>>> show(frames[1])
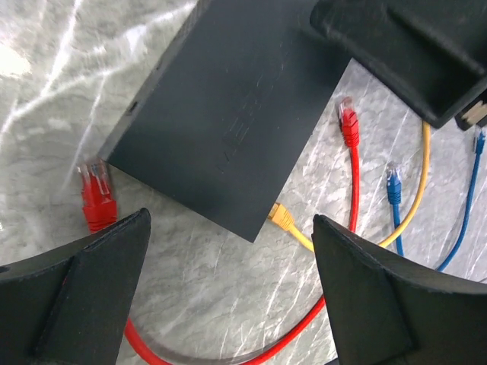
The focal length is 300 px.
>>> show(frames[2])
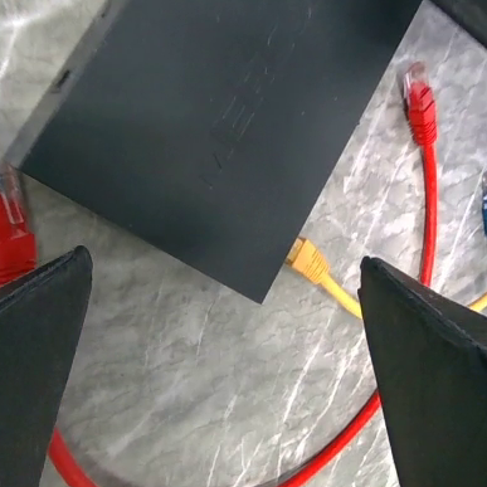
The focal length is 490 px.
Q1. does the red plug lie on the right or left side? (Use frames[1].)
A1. Left

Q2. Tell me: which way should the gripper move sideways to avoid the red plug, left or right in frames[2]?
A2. Right

